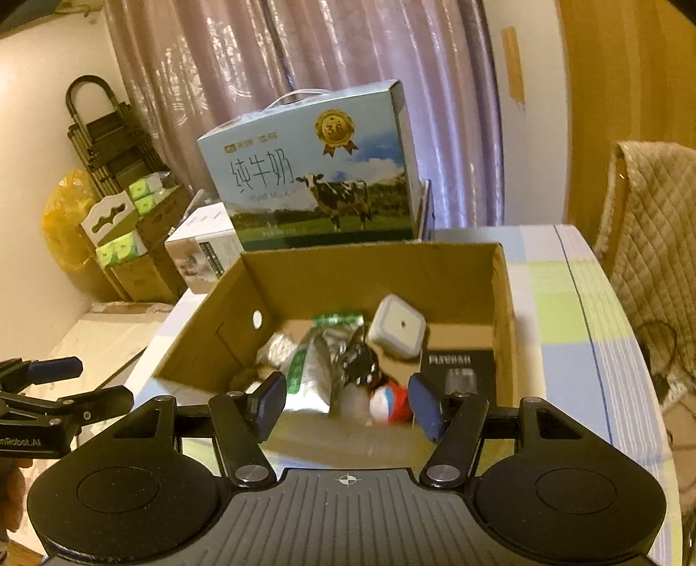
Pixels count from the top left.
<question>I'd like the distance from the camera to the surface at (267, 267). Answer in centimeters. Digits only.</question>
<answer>42.2</answer>
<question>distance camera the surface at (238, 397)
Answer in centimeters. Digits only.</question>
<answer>9.3</answer>
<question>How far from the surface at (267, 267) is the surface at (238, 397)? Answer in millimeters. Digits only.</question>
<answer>345</answer>
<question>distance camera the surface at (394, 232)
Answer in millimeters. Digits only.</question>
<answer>411</answer>
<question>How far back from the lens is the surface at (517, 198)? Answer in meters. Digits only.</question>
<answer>0.961</answer>
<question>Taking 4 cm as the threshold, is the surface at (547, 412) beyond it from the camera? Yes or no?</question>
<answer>Yes.</answer>
